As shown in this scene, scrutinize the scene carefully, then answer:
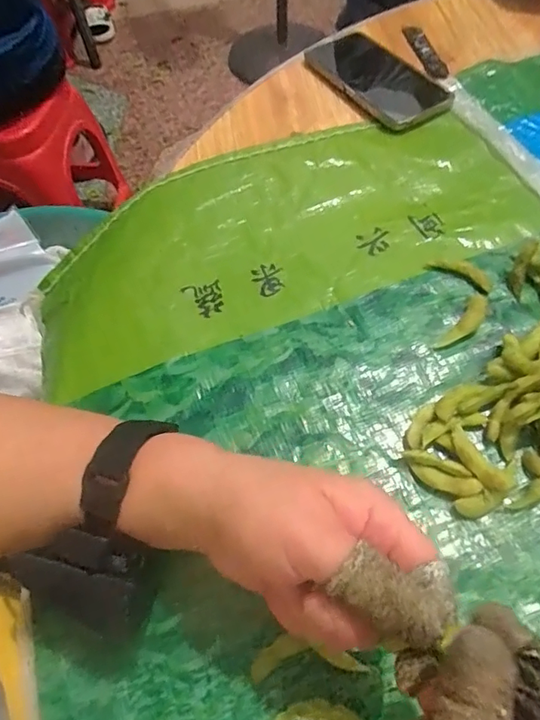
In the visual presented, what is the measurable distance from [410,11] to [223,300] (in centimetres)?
45.2

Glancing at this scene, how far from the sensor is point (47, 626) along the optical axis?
0.282 meters

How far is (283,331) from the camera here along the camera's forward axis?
375mm

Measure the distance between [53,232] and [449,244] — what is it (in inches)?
19.58

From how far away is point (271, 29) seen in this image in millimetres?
1981

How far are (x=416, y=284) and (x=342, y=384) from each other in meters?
0.106

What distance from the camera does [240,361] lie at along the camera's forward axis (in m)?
0.362

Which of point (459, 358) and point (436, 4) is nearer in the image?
point (459, 358)

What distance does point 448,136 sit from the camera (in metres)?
0.475

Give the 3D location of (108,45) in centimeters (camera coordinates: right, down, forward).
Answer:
(-66.0, -128.1, 208.2)

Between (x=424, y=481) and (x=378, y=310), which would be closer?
(x=424, y=481)

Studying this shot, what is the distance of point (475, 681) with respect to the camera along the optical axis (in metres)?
0.165

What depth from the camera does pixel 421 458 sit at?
315mm

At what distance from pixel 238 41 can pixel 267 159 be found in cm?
189.2

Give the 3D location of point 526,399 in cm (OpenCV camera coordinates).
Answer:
(15.7, 2.4, 31.2)

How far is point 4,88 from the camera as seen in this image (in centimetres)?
97.4

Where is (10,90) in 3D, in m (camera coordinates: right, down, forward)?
(-0.495, -0.515, 0.975)

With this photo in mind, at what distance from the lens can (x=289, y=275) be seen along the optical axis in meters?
0.404

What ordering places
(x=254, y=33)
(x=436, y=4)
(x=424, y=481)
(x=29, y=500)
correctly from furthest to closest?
(x=254, y=33) > (x=436, y=4) > (x=424, y=481) > (x=29, y=500)

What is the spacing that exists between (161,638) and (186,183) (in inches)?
13.96

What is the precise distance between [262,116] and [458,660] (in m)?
0.493

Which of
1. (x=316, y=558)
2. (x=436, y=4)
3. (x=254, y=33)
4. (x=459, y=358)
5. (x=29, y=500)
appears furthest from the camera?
(x=254, y=33)

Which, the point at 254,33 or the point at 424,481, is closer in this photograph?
the point at 424,481
